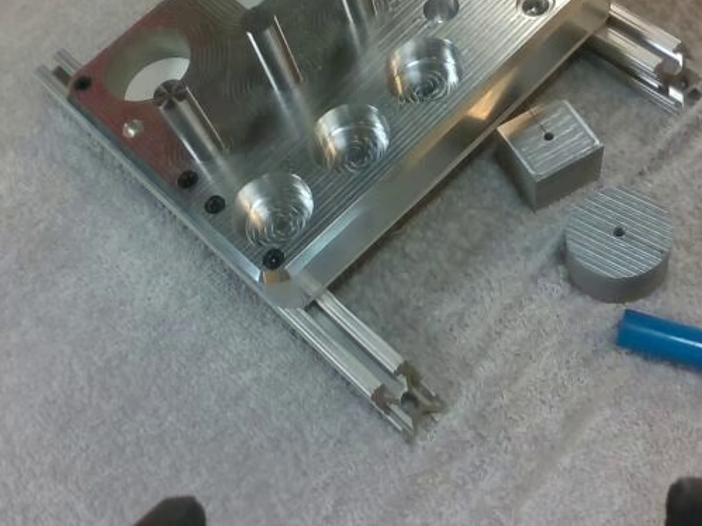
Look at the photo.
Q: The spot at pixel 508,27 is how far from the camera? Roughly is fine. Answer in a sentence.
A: From where the picture was taken, the spot at pixel 508,27 is about 43 cm away.
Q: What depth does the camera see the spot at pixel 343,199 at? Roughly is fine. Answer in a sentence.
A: The spot at pixel 343,199 is at a depth of 41 cm.
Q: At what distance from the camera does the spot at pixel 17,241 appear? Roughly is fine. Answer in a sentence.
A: From the viewpoint of this photo, the spot at pixel 17,241 is 51 cm away.
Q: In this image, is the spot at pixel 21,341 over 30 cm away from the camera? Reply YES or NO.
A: YES
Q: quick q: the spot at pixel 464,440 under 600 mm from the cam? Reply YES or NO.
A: YES
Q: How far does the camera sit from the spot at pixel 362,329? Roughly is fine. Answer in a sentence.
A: The spot at pixel 362,329 is at a depth of 41 cm.
